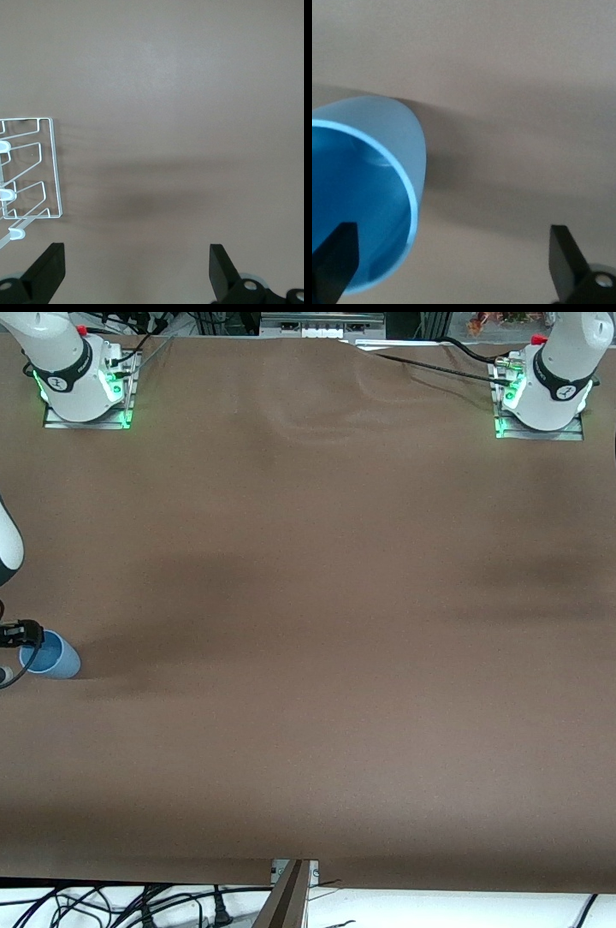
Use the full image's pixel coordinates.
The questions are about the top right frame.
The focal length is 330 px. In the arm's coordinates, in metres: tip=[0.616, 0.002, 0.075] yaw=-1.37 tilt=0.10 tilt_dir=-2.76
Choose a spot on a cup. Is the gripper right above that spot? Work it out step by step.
Cup: at (327, 192)
Spot straight below the gripper: (460, 175)
Offset right in the picture: about -0.076 m
Offset up in the picture: about 0.007 m, after correcting for the viewing angle (in raw pixels, the point is below the landing spot)
Picture right, in the arm's axes = (cos(yaw), sin(yaw)) = (cos(-1.37), sin(-1.37)) = (0.199, -0.980)
Picture up, in the arm's axes = (-sin(yaw), cos(yaw)) = (0.980, 0.199)
Move = offset right * picture right + offset up * picture up = -0.076 * (0.199, -0.980) + 0.007 * (0.980, 0.199) = (-0.008, 0.076) m
Target = tip + move = (0.616, 0.002) + (-0.008, 0.076) = (0.608, 0.078) m
Distance to move = sqrt((-0.008)^2 + 0.076^2) = 0.076 m
Lined up (within 0.02 m)? 0.076 >= 0.02, so no
